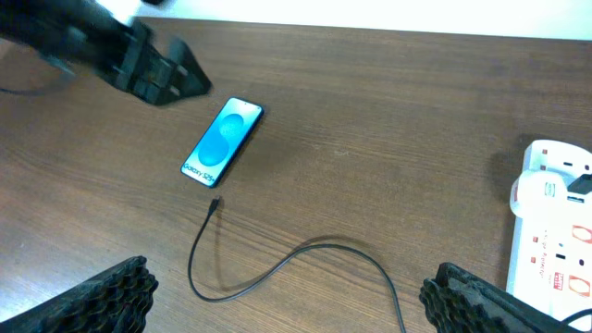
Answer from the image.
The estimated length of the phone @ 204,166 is 16 centimeters.
